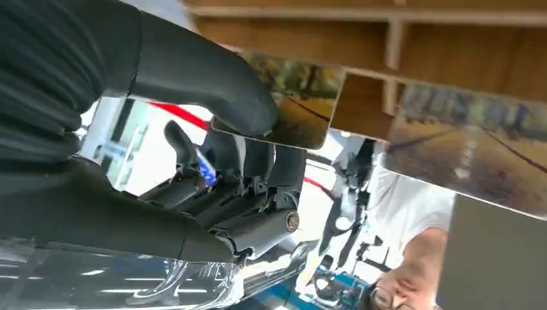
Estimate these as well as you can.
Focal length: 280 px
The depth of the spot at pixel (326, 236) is 193 centimetres.
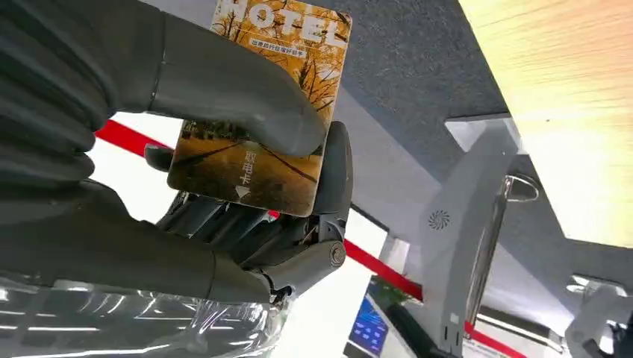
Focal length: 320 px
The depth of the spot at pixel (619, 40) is 19 centimetres.
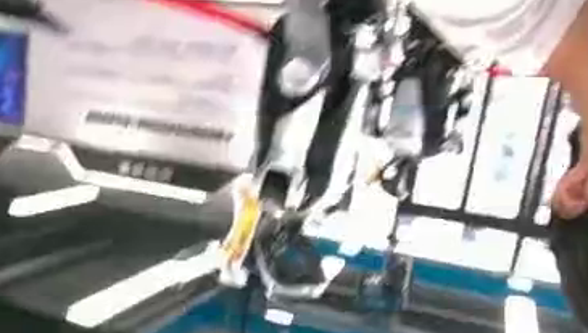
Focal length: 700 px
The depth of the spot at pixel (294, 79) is 174 centimetres.
